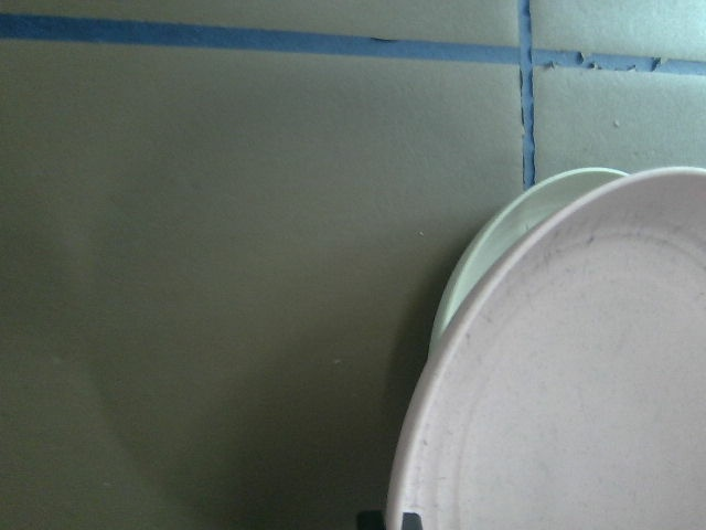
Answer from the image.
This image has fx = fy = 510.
What's the camera depth reading for point (581, 81)?
(A) 20.6 cm (B) 7.9 cm (C) 33.3 cm (D) 12.7 cm
C
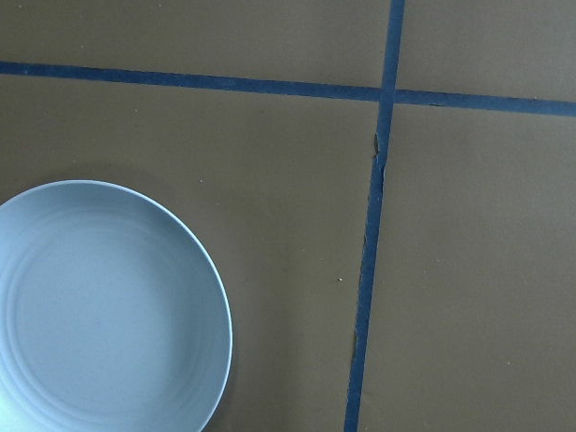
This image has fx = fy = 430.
What's the camera depth reading for point (471, 184)?
(A) 69.3 cm (B) 31.6 cm
B
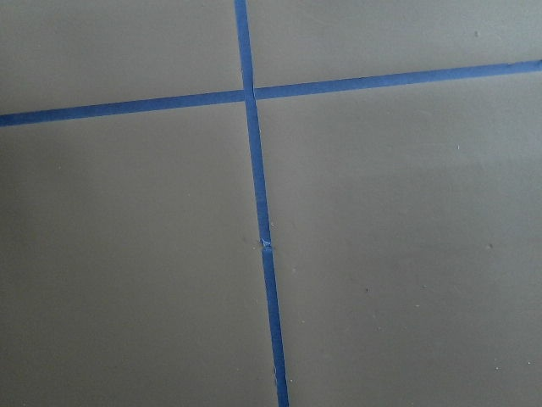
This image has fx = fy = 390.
What's the camera depth reading for point (271, 126)?
(A) 68.0 cm (B) 35.1 cm
B
